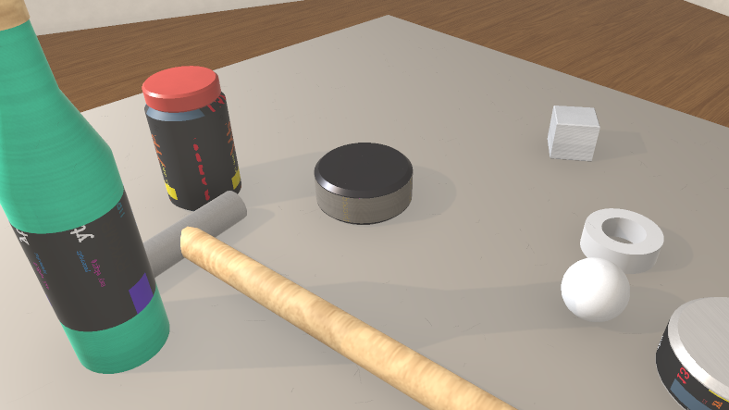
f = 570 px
Based on this photo, what's the distance between the ball at (595,290) and the jar at (191,135)? In centimetres, please.

31.5

How much distance separates the camera from the cube at (573,133)? In centimetres, please.

53.4

The spot at (417,281) is how far from the camera? In centimetres, please.

42.1

From the camera's point of view, is the jar at (191,135) or the ball at (595,290) farther away?

jar

Does the spot at (644,261) lie farther from the camera than the spot at (129,272)?

yep

Camera-to-spot at (73,307) range? In centimetres, please.

32.5

Any idea how far the spot at (129,272) is from the cube at (573,133)? In centimetres, please.

40.4

